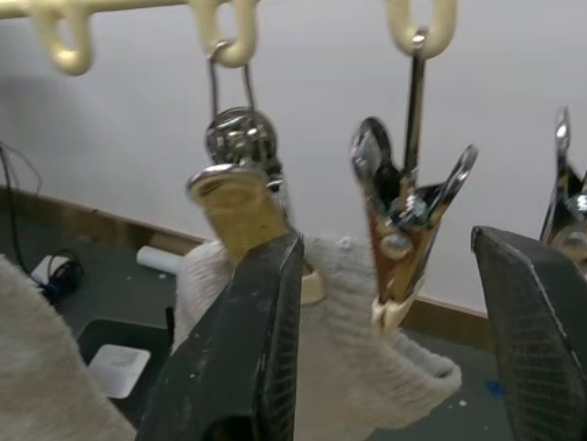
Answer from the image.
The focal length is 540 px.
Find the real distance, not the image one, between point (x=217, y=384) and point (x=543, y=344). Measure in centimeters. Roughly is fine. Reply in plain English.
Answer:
Between point (x=217, y=384) and point (x=543, y=344), the distance is 4cm.
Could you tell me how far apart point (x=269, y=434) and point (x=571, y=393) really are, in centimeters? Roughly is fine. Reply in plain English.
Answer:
distance from point (x=269, y=434) to point (x=571, y=393) is roughly 4cm
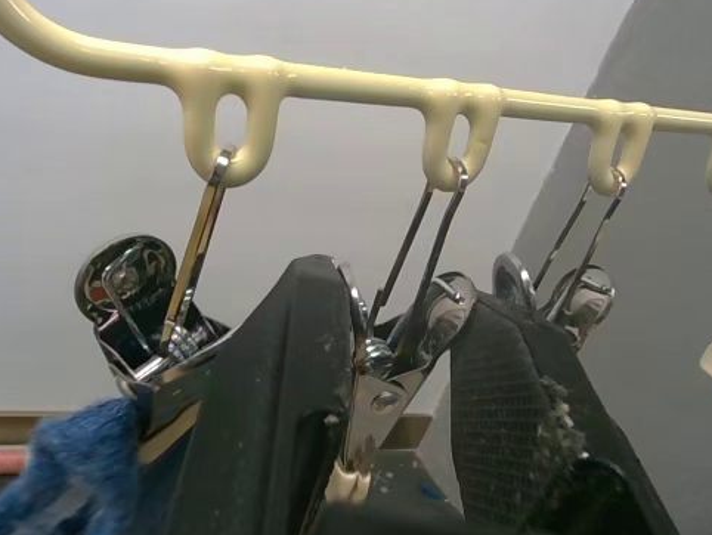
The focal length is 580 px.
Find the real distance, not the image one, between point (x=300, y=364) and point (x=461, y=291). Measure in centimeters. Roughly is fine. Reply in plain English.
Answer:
Between point (x=300, y=364) and point (x=461, y=291), the distance is 4cm.
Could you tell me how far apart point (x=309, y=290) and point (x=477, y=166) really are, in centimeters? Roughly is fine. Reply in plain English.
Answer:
distance from point (x=309, y=290) to point (x=477, y=166) is roughly 7cm
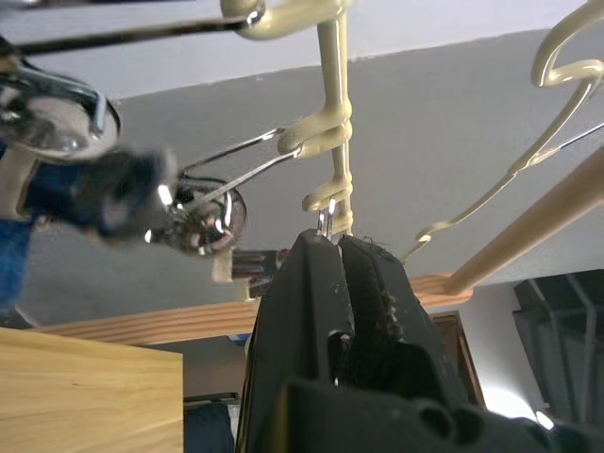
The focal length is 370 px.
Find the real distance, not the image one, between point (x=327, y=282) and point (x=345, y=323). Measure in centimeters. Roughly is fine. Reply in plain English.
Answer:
Between point (x=327, y=282) and point (x=345, y=323), the distance is 1cm.
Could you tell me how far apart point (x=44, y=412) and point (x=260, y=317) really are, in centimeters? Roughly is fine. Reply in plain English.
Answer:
distance from point (x=44, y=412) to point (x=260, y=317) is roughly 29cm
